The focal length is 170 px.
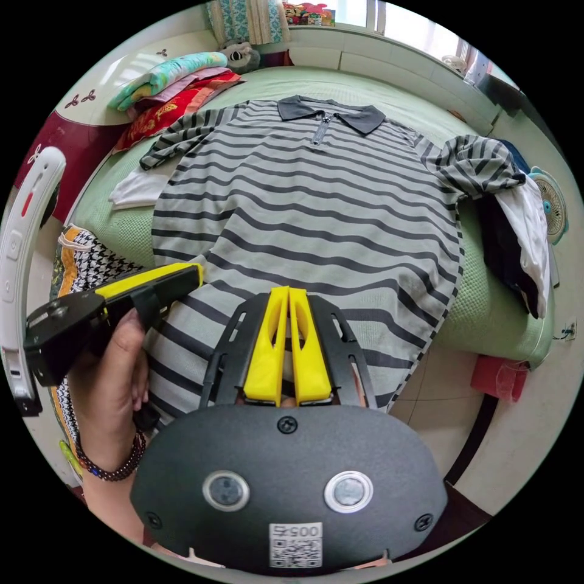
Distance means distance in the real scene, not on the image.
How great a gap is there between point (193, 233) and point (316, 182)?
181mm

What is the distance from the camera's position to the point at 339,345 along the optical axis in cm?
7.7

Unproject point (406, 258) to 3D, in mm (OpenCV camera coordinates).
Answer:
(120, -40, 156)

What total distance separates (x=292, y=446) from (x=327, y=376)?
0.032 metres

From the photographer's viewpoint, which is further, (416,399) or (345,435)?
(416,399)

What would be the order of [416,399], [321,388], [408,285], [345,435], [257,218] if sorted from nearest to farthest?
[345,435], [321,388], [408,285], [257,218], [416,399]

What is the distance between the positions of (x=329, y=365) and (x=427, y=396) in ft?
2.493

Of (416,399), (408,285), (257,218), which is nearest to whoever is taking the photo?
(408,285)

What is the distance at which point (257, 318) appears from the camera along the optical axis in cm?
9.0

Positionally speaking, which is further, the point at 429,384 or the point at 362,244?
the point at 429,384

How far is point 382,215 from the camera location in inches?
7.14

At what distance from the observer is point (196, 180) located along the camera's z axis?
0.207 metres

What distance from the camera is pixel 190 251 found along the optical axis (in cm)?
20.0

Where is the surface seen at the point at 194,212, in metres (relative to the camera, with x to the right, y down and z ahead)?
(-0.143, -0.122, 0.203)

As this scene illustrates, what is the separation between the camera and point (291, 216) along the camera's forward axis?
0.629 feet

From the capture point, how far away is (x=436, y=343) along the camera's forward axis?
524mm

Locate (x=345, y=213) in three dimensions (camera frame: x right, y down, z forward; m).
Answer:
(0.061, -0.100, 0.185)

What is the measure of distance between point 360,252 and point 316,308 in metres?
0.108

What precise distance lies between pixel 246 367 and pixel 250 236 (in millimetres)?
159

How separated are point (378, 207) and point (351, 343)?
0.622ft

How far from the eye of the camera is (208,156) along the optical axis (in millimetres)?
211

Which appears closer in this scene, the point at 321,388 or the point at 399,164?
the point at 321,388

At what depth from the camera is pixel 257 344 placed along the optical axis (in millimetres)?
78
